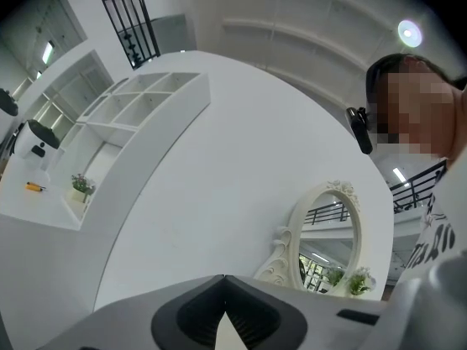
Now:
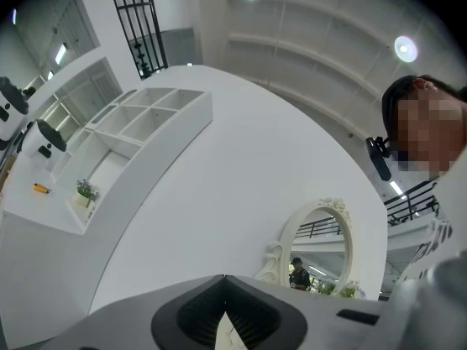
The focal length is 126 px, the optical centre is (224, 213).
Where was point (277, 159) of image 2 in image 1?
[281, 141]
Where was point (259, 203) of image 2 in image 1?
[265, 187]
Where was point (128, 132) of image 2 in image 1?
[121, 119]
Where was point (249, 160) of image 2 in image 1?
[251, 142]
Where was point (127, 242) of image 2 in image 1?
[126, 236]
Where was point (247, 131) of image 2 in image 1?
[247, 112]
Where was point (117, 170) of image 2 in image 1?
[111, 160]
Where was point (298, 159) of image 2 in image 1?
[303, 141]
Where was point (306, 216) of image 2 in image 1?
[314, 200]
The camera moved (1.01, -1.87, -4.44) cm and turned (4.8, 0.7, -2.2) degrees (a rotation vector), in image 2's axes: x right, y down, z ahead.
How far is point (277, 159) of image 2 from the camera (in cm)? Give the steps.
Match in image 1: (281, 141)
Lens distortion: too large to triangulate
Depth: about 81.0 cm
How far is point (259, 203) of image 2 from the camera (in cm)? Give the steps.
Match in image 1: (265, 187)
Lens distortion: small
Without the rotation = (265, 187) rotated by (-4.8, -0.7, 2.2) degrees = (264, 199)
Disparity in x = 264 - 259 = 5 px, too small to triangulate
Depth: about 70.6 cm
